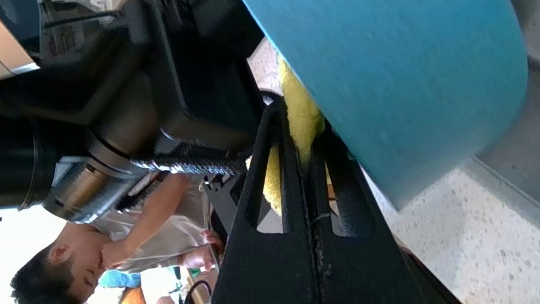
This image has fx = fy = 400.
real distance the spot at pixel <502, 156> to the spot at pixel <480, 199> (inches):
1.8
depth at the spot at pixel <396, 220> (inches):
14.1
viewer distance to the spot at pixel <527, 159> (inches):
12.1
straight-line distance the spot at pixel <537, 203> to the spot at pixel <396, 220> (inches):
4.4
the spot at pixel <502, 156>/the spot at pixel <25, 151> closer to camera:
spot at pixel <25, 151>
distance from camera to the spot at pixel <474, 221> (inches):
11.7
